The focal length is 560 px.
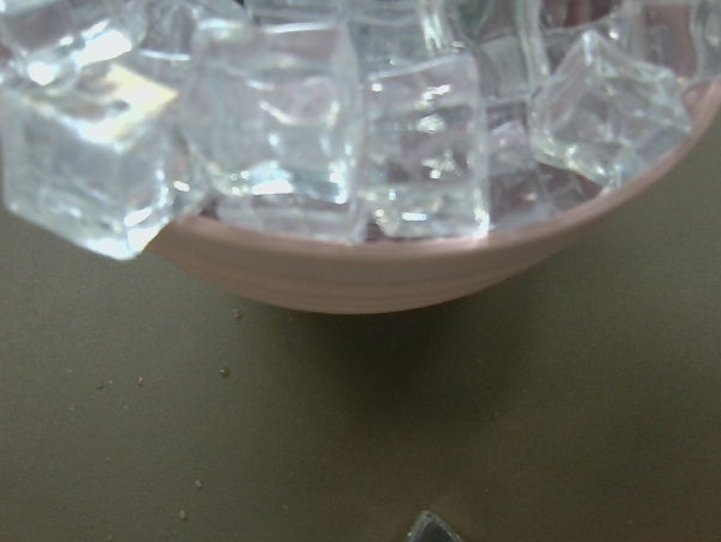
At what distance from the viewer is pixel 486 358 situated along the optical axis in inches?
7.81

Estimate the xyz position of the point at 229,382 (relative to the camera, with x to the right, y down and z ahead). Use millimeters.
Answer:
(-46, 39, 197)

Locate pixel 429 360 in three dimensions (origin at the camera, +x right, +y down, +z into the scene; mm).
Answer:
(24, 32, 198)

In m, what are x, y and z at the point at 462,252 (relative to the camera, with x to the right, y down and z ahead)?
(0.022, -0.004, 0.119)

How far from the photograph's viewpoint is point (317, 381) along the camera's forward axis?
19.7cm

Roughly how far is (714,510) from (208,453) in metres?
0.16

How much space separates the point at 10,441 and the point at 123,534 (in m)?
0.05

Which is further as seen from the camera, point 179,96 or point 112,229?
point 179,96

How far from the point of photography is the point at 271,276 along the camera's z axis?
0.12 m

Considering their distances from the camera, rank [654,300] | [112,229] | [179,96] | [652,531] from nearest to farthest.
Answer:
[112,229] → [179,96] → [652,531] → [654,300]

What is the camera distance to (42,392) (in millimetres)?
198

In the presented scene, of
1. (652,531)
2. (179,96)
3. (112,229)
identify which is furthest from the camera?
(652,531)

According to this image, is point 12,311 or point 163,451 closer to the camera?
point 163,451

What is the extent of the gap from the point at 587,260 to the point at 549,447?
7.2 centimetres

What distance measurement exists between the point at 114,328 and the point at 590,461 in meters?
0.17

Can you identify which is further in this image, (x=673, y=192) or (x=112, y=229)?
(x=673, y=192)

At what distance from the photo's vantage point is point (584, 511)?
0.579ft

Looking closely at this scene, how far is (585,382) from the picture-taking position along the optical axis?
0.19 metres

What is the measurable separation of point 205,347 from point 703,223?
0.645 ft

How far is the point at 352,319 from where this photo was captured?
0.674 feet

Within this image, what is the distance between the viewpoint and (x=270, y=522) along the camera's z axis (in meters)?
0.18

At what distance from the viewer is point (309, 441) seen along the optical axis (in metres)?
0.19

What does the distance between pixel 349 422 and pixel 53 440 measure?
0.10 meters
